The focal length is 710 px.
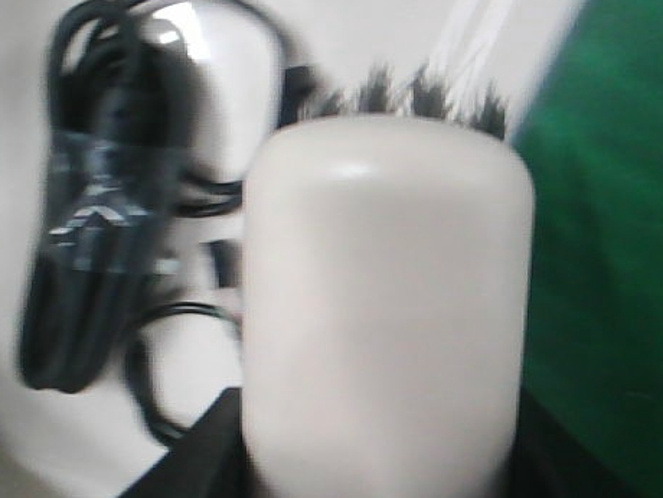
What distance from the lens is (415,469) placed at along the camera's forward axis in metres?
0.092

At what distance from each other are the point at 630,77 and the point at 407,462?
0.147m

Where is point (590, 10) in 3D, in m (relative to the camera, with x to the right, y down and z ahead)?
(0.071, -0.065, 0.195)

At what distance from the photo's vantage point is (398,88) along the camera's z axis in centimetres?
21.0

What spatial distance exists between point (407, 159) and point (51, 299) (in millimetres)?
143

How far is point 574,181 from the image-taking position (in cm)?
20.3

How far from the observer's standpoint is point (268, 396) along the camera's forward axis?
0.099m

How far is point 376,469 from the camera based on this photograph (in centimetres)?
9.2

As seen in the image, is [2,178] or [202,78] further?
[2,178]

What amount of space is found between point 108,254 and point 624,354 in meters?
0.149

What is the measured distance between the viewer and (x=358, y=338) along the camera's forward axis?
0.092 m

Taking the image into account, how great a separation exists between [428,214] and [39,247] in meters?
0.144

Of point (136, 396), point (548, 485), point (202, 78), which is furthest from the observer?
point (136, 396)

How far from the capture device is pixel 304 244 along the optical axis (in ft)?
0.310

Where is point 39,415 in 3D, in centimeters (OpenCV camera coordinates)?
(-9.5, 5.5, 24.1)

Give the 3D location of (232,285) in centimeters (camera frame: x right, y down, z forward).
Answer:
(-3.0, 1.1, 22.0)

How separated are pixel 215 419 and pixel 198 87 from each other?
0.128 m

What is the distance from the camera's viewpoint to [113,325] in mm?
204

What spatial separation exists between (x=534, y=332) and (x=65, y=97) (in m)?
0.147

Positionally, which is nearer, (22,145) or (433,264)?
(433,264)

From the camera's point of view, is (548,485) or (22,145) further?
(22,145)

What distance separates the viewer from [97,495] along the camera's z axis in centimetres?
24.4

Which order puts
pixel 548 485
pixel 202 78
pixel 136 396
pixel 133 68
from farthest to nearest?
pixel 136 396
pixel 202 78
pixel 133 68
pixel 548 485
